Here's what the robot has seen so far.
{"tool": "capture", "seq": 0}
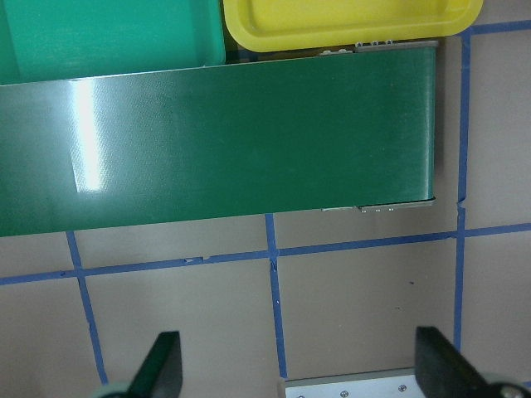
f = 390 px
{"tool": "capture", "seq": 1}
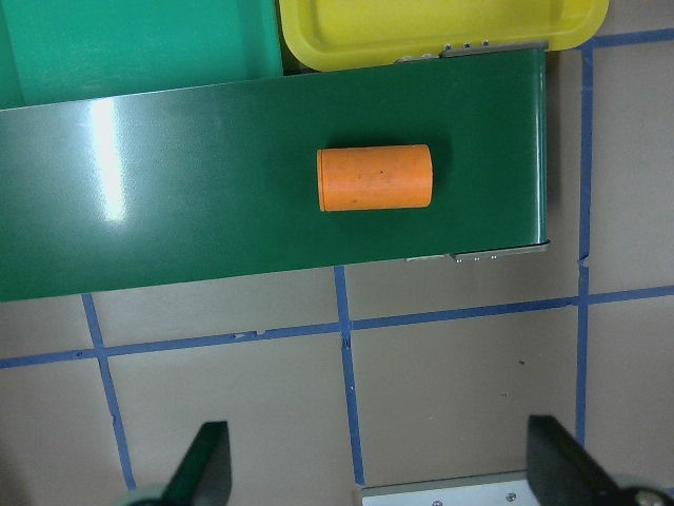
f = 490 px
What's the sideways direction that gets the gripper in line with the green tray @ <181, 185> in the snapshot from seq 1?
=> left
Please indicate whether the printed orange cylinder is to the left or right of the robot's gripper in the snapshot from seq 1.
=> right
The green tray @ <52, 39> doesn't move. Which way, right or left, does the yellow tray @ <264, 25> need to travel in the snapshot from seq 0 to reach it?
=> left
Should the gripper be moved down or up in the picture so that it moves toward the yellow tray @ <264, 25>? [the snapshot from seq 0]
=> up
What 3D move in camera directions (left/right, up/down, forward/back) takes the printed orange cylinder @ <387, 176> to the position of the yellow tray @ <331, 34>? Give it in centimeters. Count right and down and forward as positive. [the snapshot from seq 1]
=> -4.1, -13.4, +7.5
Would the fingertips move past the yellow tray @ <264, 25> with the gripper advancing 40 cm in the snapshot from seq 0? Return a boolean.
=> True
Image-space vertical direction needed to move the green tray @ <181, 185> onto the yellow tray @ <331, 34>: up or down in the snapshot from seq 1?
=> up
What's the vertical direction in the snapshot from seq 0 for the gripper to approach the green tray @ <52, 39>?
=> up
